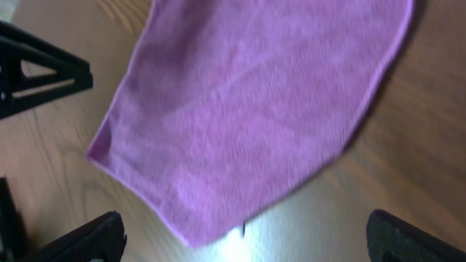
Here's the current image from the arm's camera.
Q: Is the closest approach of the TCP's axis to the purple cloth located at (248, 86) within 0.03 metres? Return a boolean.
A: true
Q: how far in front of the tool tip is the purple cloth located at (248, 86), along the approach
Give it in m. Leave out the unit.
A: 0.169
